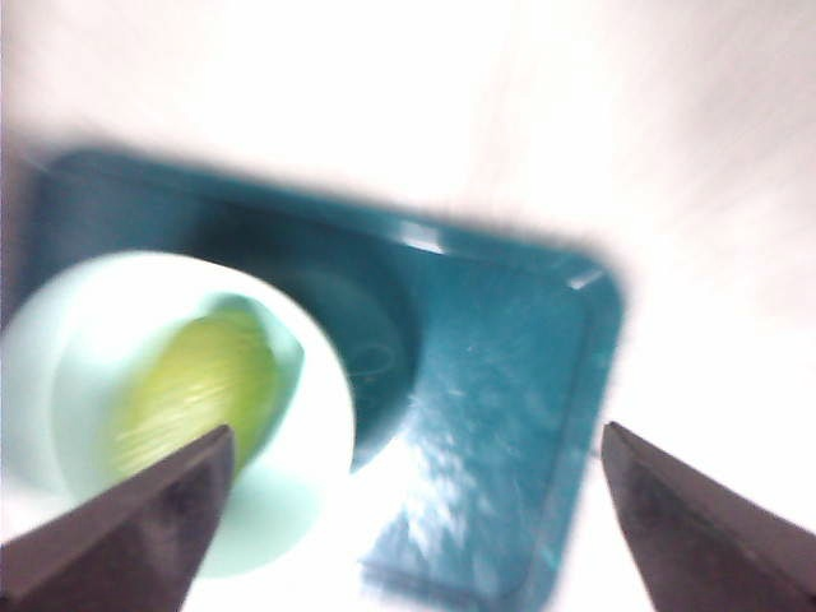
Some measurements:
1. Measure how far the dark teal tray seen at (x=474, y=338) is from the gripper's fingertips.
11 centimeters
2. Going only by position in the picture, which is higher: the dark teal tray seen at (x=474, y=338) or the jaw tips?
the dark teal tray seen at (x=474, y=338)
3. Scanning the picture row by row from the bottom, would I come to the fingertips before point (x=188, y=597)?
no
